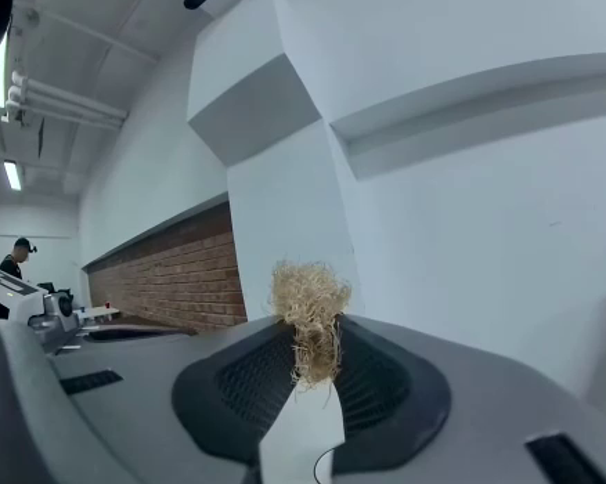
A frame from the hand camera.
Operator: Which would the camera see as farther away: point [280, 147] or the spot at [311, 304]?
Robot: point [280, 147]
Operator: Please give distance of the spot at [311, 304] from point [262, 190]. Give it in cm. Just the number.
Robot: 56.9
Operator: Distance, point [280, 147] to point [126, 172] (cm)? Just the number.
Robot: 161.1
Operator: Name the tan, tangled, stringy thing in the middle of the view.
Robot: a clump of shredded filler strands
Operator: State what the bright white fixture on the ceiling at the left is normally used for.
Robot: lighting the room
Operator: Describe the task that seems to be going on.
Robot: The gripper seems to be picking up or moving a clump of tan shredded strands.
